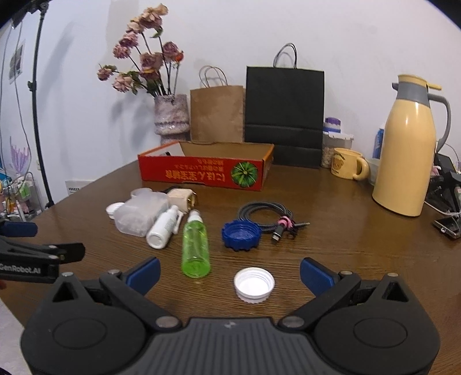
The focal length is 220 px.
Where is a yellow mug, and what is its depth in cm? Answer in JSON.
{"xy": [349, 167], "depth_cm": 56.4}
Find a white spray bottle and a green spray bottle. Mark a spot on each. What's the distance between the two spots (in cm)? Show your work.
White spray bottle: pixel (162, 227), depth ≈ 29.1 cm
Green spray bottle: pixel (196, 247), depth ≈ 24.6 cm
Difference across the image ≈ 5.9 cm
Depth difference = 29.1 - 24.6 = 4.5 cm
Distance = √(difference across the image² + depth difference²) = √(5.9² + 4.5²) = 7.4 cm
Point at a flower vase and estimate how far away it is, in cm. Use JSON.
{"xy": [171, 118], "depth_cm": 70.0}
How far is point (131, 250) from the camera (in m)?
0.284
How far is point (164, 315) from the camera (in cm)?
5.9
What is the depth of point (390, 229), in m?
0.324
